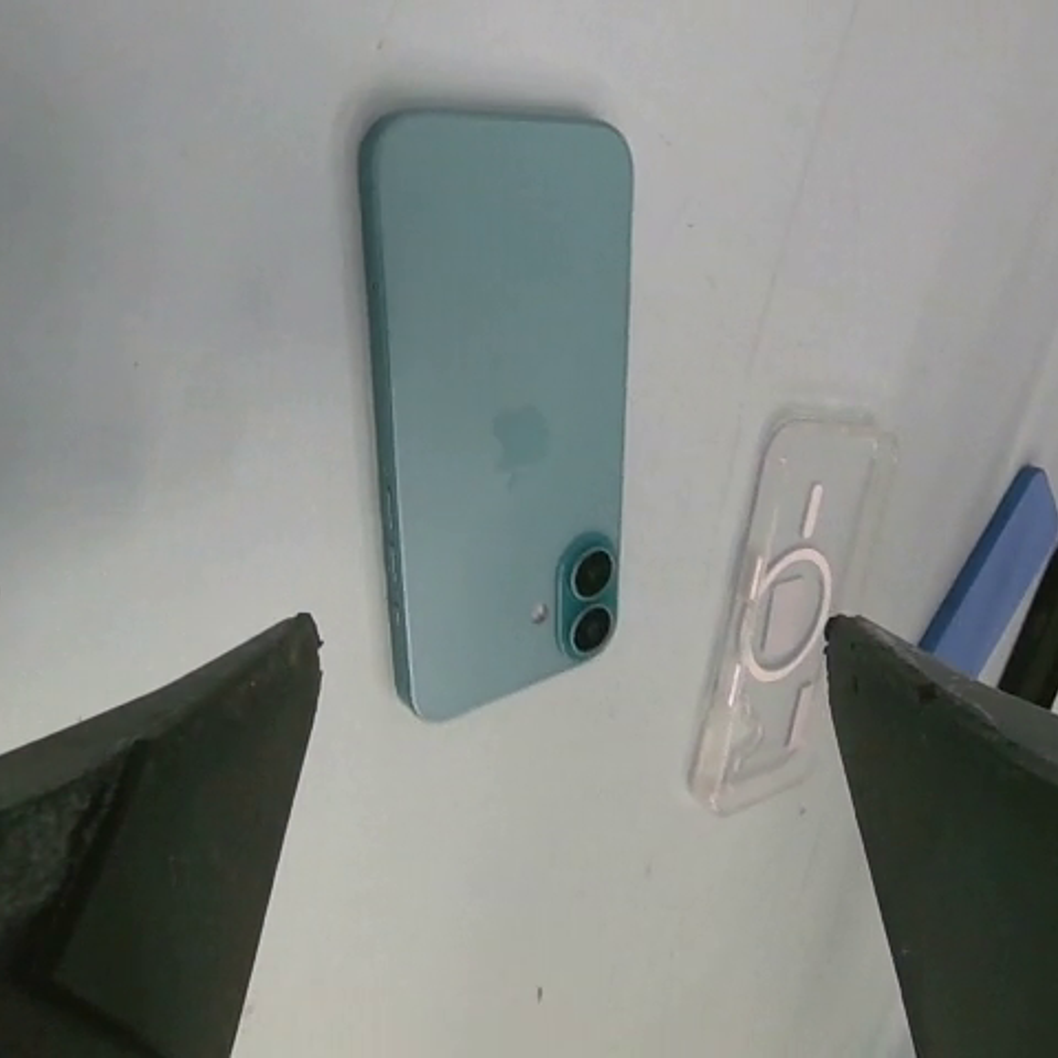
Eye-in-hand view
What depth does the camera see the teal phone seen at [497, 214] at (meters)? 0.190
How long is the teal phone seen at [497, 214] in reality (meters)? 0.144
